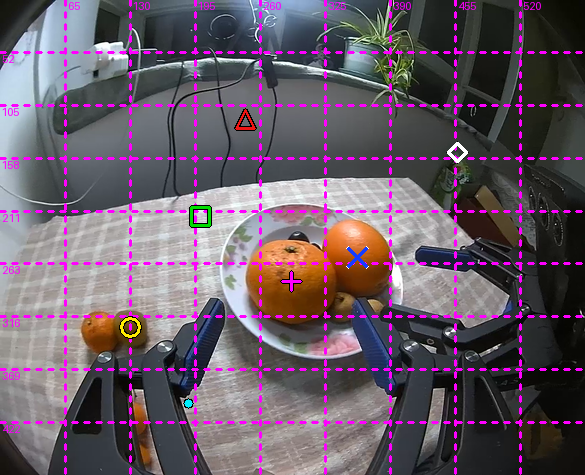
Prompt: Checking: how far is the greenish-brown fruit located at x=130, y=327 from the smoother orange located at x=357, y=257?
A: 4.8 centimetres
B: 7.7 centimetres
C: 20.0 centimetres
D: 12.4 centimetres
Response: C

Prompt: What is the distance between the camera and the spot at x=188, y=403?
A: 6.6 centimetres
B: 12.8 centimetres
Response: B

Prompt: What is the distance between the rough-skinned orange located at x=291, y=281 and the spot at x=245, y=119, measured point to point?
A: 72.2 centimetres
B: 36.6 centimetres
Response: B

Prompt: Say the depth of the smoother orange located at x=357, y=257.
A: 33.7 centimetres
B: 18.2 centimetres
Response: B

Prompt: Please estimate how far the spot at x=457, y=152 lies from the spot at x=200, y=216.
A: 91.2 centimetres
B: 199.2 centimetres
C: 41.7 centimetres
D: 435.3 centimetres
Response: A

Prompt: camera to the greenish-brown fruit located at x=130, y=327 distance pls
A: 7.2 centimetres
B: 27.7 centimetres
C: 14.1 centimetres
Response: C

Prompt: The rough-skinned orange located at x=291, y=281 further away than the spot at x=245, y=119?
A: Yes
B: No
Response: B

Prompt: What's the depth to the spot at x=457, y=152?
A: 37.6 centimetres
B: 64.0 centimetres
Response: B

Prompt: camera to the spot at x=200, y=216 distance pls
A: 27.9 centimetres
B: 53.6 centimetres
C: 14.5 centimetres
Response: A

